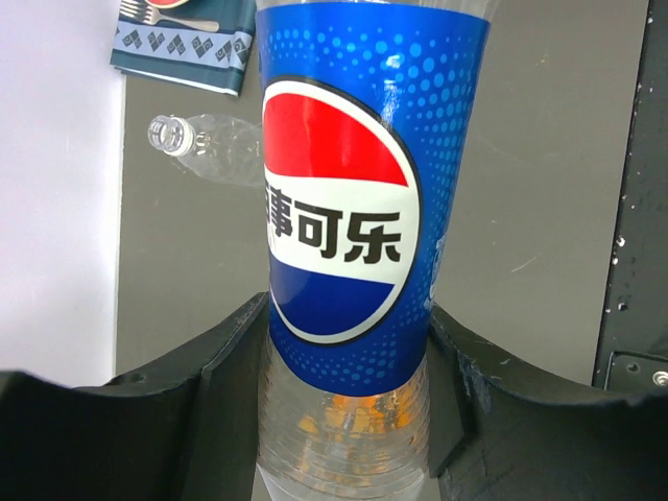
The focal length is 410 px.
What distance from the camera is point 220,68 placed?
22.19 inches

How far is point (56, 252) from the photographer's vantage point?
647 mm

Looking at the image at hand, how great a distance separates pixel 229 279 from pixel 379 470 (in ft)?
1.648

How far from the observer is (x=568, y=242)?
14.69 inches

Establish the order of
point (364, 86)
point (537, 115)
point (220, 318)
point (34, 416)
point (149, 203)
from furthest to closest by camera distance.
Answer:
point (149, 203) → point (220, 318) → point (537, 115) → point (364, 86) → point (34, 416)

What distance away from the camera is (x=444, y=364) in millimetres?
94

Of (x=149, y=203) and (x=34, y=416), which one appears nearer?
(x=34, y=416)

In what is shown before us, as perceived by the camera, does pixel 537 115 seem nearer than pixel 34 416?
No

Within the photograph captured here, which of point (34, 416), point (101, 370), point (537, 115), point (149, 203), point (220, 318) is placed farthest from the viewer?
point (101, 370)

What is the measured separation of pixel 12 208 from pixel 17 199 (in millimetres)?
14

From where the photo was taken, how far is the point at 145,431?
55 mm

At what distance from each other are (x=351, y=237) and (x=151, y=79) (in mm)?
697

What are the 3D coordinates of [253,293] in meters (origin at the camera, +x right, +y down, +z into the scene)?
(-0.118, 0.058, 0.557)

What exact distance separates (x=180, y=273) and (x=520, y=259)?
484 millimetres

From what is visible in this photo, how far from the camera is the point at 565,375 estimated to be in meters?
0.379

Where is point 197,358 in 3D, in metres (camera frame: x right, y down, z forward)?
(-0.029, 0.022, 0.084)

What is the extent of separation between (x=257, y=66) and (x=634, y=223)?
463mm

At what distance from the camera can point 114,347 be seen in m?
0.725

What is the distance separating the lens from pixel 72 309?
67.8cm

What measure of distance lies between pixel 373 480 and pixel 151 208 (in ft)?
2.111

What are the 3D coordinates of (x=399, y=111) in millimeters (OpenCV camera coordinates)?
(10, -23, 65)

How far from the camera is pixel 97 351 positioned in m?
0.724
